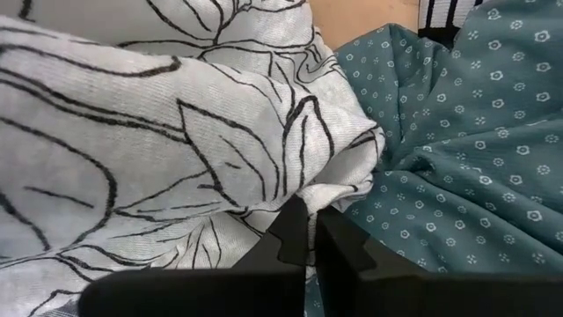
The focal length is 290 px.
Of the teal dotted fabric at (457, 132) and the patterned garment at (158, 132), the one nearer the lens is the patterned garment.
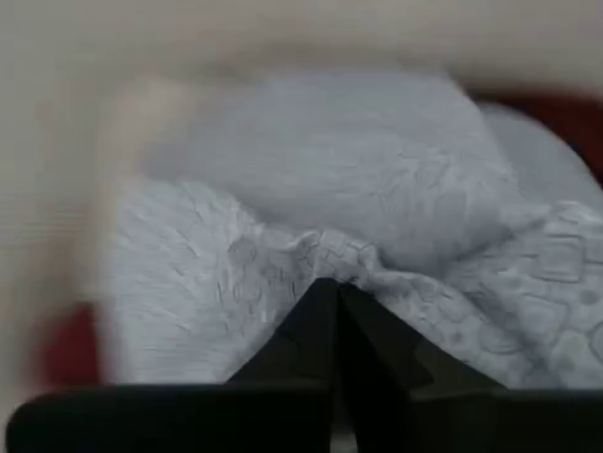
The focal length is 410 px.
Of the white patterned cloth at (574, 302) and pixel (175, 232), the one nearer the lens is the white patterned cloth at (574, 302).
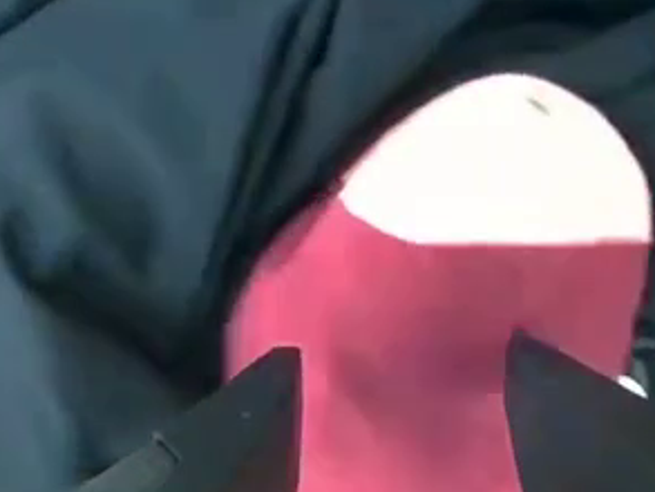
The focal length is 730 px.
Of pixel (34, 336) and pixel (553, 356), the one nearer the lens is pixel (553, 356).
